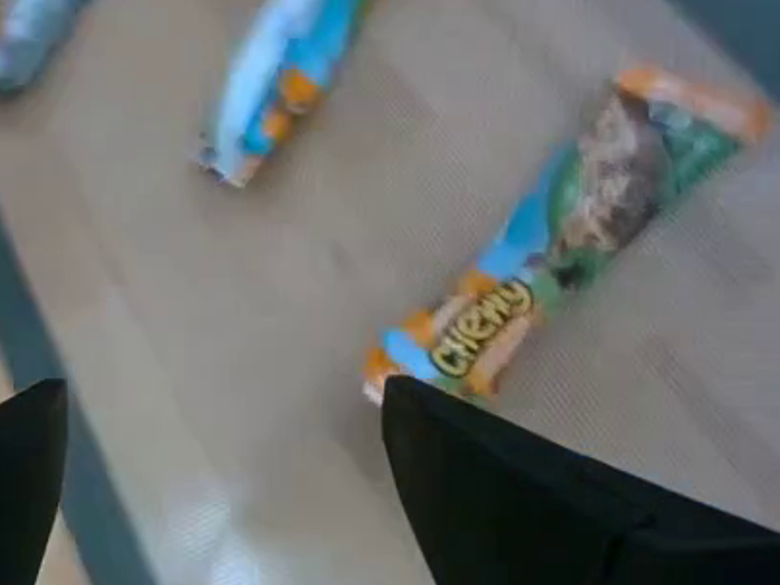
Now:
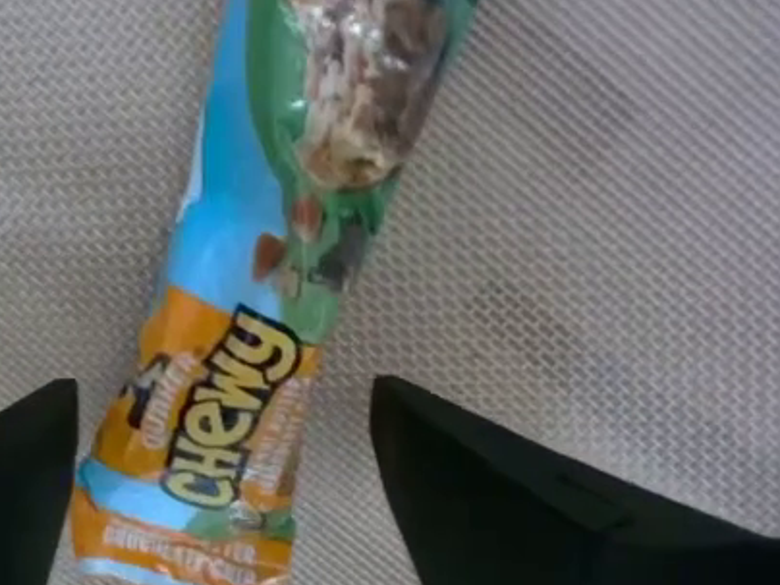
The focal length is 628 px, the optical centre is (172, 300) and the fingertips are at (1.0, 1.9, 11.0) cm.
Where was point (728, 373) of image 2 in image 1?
out of view
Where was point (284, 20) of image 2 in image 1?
[575, 174]
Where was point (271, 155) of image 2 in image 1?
[550, 221]
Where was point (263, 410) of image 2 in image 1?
[502, 327]
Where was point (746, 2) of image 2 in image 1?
out of view
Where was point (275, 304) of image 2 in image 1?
[529, 278]
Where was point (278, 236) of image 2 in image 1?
[543, 254]
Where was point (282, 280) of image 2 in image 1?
[536, 270]
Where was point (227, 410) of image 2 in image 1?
[484, 320]
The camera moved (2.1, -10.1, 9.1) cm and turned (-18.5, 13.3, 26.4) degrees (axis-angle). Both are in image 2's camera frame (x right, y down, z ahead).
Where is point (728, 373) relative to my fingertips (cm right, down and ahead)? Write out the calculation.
Match in image 1: out of view, so can't triangulate
Depth by eye ≈ 11.1 cm
Right of the camera ≈ 10.0 cm
Down from the camera ≈ 1.3 cm
From the fingertips = (right, down, depth) - fingertips = (10.0, 1.3, 11.1) - (1.0, 1.9, 11.0) = (9.0, -0.6, 0.1) cm
If I closed now, would that point be between the fingertips? no
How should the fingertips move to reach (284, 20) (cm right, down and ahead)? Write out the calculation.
Match in image 1: (575, 174)
Lens distortion: small
With the camera's turn undone = (575, 174) rotated by (18.5, -13.3, -26.4) degrees = (298, -180)
Parallax in y = -180 - 20 = -200 px
Pixels from centre = -180 - 300 = -480 px
Depth = (focal length * move down - pixels from centre * move ahead) / parallax = (628 * (-10.1) - (-480) * 9.1) / (-200) = (-6342.8 - (-4368)) / (-200) = -1974.8 / (-200) = 9.9 cm
Right of the camera = (x - centre x) * depth / focal length = (284 - 172) * 9.9 / 628 = 1.8 cm
Down from the camera = (y - centre y) * depth / focal length = (20 - 300) * 9.9 / 628 = -4.4 cm
From the fingertips = (right, down, depth) - fingertips = (1.8, -4.4, 9.9) - (1.0, 1.9, 11.0) = (0.8, -6.3, -1.1) cm
If I closed now, would that point be between the fingertips? no
